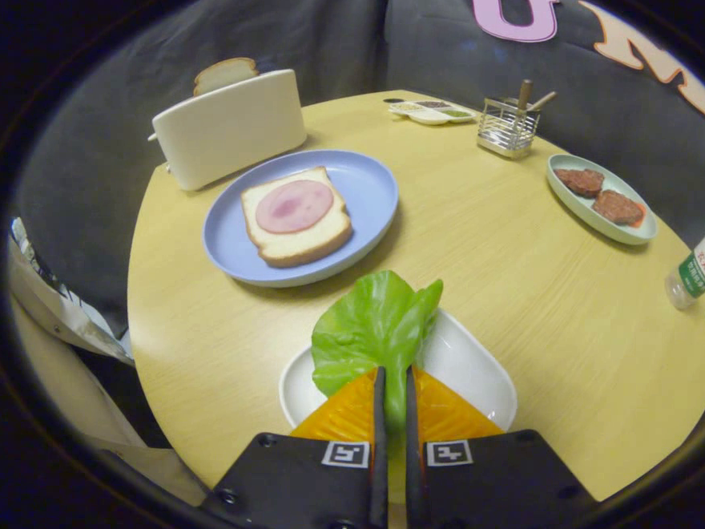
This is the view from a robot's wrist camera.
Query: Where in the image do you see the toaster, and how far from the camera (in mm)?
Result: (231,127), 295 mm
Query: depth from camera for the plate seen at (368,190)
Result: Estimated at 279 mm.
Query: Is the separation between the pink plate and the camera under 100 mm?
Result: The camera can't see the pink plate from here.
